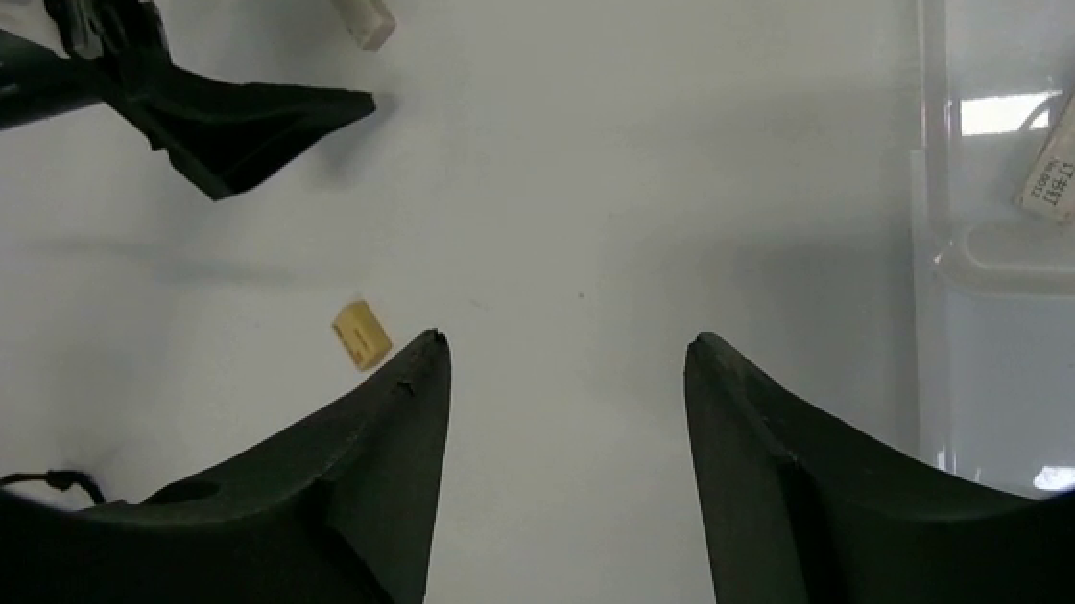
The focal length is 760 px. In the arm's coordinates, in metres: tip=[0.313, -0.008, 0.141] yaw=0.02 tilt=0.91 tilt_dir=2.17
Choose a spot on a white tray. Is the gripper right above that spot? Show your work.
White tray: pixel (1049, 325)
Spot straight below the gripper: (816, 248)
Error right in the picture ≈ 0.075 m
Error up in the picture ≈ -0.018 m
Picture right, in the arm's axes = (cos(yaw), sin(yaw)) = (cos(0.02), sin(0.02)) = (1.000, 0.020)
Picture up, in the arm's axes = (-sin(yaw), cos(yaw)) = (-0.020, 1.000)
Move = error right × picture right + error up × picture up = 0.075 × (1.000, 0.020) + (-0.018) × (-0.020, 1.000) = (0.075, -0.016) m
Goal = tip + move = (0.313, -0.008) + (0.075, -0.016) = (0.388, -0.024) m
Length of the move = √(0.075² + (-0.016)²) = 0.077 m
Lined up (within 0.02 m)? 0.077 ≥ 0.02, so no
